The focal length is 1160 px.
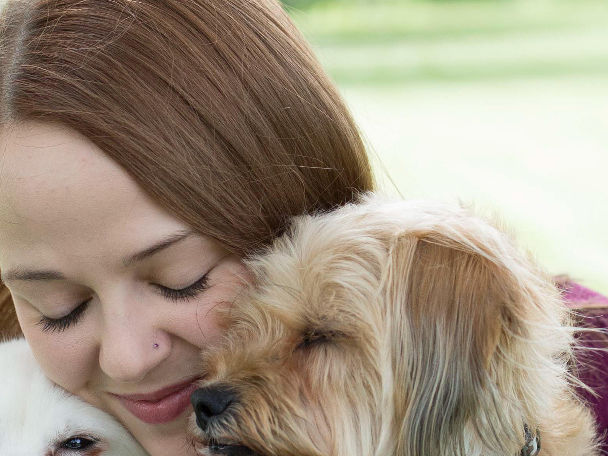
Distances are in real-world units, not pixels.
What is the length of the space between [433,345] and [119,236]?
61 cm

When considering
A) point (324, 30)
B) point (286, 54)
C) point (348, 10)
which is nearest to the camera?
point (286, 54)

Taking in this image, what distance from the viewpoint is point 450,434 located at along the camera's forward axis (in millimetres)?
2057

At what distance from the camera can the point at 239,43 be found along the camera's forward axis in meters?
2.36

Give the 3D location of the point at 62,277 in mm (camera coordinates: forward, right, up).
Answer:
(2225, -461, -95)

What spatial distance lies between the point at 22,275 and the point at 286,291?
522 millimetres

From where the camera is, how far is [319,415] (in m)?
2.02

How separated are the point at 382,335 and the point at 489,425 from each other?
0.25 meters

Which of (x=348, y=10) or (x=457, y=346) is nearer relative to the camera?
(x=457, y=346)

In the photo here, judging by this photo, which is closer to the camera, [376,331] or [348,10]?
[376,331]

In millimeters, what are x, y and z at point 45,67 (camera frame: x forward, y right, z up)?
(2302, -503, 310)

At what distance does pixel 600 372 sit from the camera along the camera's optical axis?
2428mm

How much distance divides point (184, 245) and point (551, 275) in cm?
77

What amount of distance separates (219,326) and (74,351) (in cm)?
31

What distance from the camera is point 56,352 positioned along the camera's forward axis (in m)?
2.33

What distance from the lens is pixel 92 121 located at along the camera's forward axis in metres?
2.20

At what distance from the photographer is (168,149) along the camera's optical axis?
7.22 ft

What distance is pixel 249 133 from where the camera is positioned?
7.61 ft

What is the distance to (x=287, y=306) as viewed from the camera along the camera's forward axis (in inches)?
83.4

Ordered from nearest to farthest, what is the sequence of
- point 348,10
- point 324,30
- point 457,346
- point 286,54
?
point 457,346, point 286,54, point 324,30, point 348,10

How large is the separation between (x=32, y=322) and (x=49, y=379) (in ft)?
0.45

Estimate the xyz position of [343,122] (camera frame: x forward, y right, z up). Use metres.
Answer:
(2.48, 0.08, 0.22)

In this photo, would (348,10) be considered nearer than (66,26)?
No
